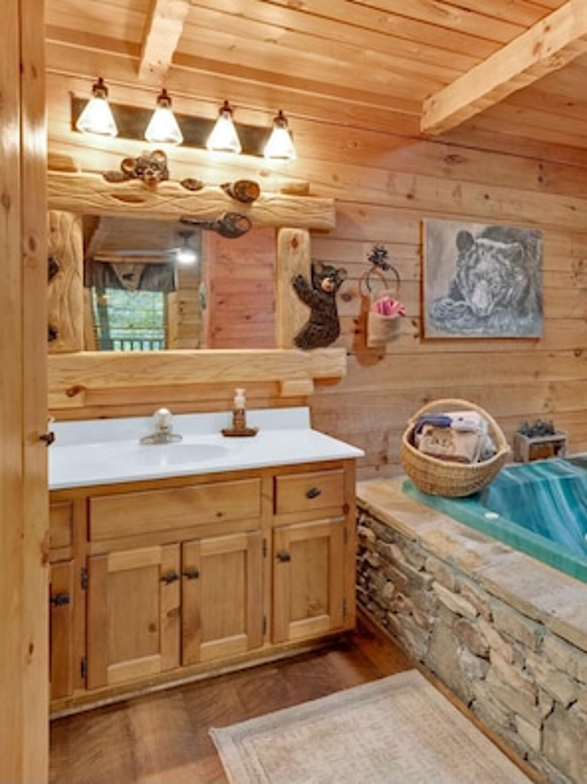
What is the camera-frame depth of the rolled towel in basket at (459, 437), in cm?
233.6
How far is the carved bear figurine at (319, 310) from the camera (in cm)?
254.7
